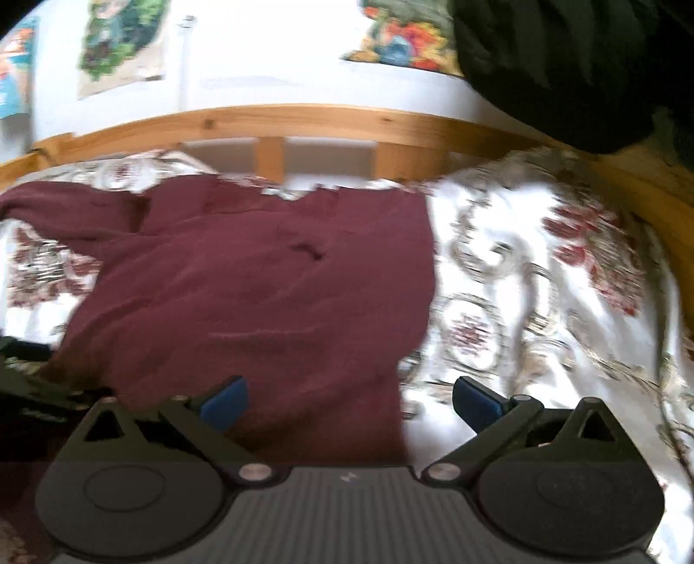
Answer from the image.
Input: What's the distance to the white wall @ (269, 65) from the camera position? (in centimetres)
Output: 43.7 cm.
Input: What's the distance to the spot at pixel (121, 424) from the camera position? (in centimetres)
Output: 6.2 cm.
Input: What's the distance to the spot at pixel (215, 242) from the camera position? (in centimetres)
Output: 34.6 cm.
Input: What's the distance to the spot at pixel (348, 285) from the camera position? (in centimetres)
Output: 28.3 cm.
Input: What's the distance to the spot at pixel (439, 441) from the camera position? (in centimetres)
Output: 19.1 cm.
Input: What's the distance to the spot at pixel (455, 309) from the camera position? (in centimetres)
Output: 28.0 cm.
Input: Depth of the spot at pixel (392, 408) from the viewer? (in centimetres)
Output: 20.8 cm.
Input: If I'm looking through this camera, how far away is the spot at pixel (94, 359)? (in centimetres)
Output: 21.3 cm.
